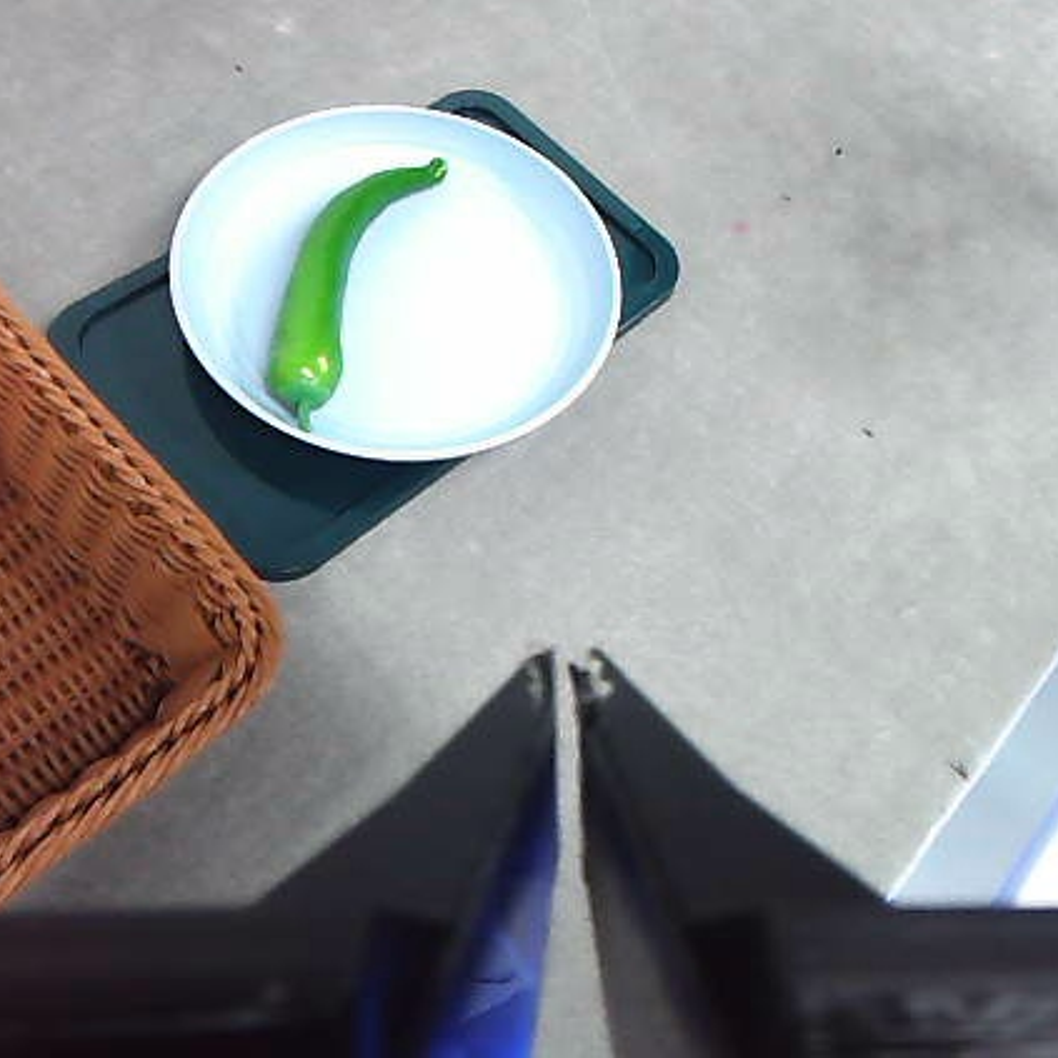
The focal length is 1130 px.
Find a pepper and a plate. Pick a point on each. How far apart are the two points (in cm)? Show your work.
Pepper: at (308, 358), depth ≈ 48.6 cm
Plate: at (486, 283), depth ≈ 55.3 cm
Gap across the image ≈ 8.3 cm
Depth gap = 55.3 - 48.6 = 6.7 cm
Straight-line distance = sqrt(gap across the image^2 + depth gap^2) = sqrt(8.3^2 + 6.7^2) = 10.7 cm
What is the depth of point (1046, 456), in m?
0.565
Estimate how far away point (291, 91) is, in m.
0.600
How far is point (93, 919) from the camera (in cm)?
5.7
